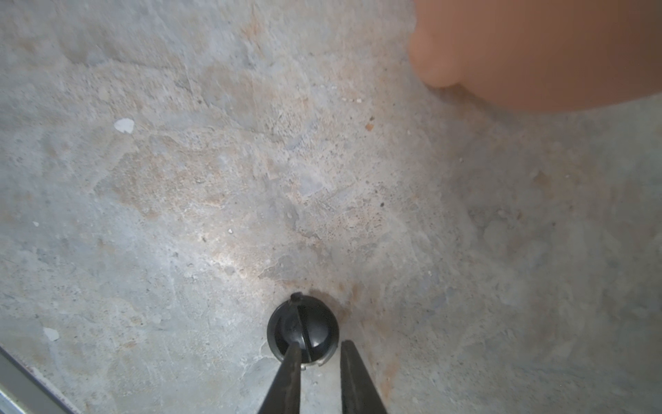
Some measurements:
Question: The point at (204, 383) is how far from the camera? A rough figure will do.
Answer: 5 inches

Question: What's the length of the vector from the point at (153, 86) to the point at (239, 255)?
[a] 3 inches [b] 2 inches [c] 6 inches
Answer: [a]

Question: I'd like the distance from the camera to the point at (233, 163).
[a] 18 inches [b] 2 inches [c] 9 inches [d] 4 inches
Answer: [d]

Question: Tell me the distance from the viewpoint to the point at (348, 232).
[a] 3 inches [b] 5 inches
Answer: [b]

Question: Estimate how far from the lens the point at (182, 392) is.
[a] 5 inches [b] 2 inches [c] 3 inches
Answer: [a]

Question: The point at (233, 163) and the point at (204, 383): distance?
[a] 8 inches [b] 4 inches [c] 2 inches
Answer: [b]

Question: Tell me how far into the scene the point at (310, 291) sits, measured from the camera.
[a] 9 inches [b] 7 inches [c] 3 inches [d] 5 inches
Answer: [d]

